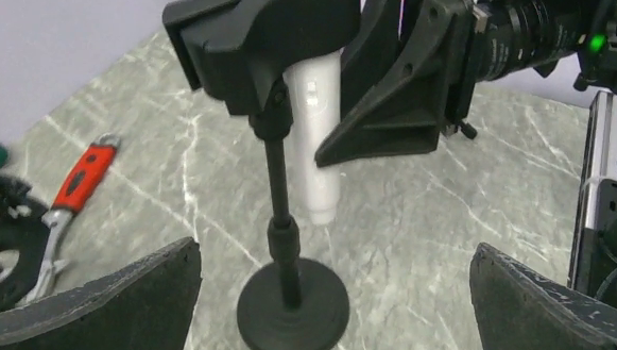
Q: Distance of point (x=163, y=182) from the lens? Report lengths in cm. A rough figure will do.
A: 58 cm.
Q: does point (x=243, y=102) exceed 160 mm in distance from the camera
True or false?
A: True.
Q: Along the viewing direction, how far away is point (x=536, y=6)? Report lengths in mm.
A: 285 mm.
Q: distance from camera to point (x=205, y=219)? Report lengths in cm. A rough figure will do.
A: 54 cm.
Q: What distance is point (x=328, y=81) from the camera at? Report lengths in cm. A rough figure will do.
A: 26 cm.
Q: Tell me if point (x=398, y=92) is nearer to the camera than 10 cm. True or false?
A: False.
